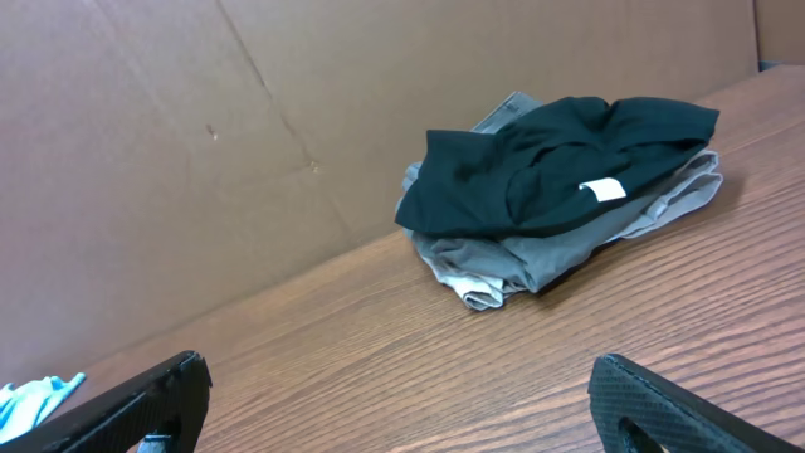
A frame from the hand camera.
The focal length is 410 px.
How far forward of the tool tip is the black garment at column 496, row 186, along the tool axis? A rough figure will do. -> That'd be 30 cm.
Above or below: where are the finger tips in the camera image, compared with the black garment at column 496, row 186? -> In the camera image, the finger tips are below the black garment at column 496, row 186.
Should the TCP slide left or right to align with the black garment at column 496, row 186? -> right
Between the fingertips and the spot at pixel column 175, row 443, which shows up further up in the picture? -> In the picture, the fingertips appear further up.
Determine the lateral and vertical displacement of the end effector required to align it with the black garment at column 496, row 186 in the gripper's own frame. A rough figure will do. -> It's 9 cm right and 6 cm down in the gripper's frame.
